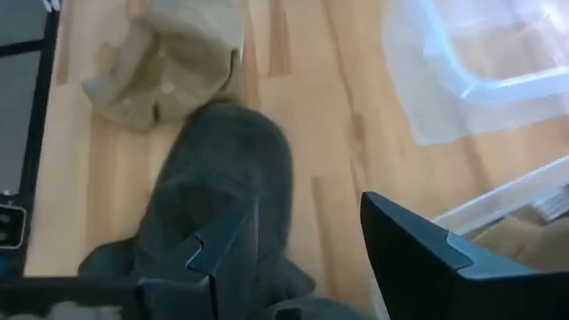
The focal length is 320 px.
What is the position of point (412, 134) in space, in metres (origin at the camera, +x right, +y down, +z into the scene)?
(0.139, -0.028, 0.343)

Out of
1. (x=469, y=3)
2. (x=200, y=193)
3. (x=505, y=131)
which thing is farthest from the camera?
(x=469, y=3)

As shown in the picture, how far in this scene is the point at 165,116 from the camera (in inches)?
14.62

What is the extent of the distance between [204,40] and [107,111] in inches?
5.97

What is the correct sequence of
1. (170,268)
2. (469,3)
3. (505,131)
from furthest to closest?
1. (469,3)
2. (505,131)
3. (170,268)

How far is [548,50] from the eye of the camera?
35.7 centimetres

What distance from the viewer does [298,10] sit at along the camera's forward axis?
41.1 cm

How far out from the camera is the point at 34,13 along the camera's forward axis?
1.60 meters

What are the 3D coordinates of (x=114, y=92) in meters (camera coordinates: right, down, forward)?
(-0.200, -0.080, 0.376)

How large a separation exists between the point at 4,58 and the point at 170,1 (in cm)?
170.1

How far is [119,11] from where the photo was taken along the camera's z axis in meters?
0.45

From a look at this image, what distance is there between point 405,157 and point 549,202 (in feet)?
0.46

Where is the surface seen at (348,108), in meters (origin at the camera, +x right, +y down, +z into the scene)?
(0.073, -0.058, 0.361)

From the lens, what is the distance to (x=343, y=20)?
39.9 centimetres

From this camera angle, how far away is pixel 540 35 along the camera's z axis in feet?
1.19

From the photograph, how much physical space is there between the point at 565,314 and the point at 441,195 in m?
0.31

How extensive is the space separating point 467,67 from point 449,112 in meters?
0.06

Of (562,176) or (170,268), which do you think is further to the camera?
(562,176)

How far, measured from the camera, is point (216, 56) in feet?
1.15

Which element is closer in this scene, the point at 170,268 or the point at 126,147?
the point at 170,268

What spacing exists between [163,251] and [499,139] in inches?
13.74

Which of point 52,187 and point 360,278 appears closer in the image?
point 360,278

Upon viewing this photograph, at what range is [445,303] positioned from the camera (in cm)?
6.2
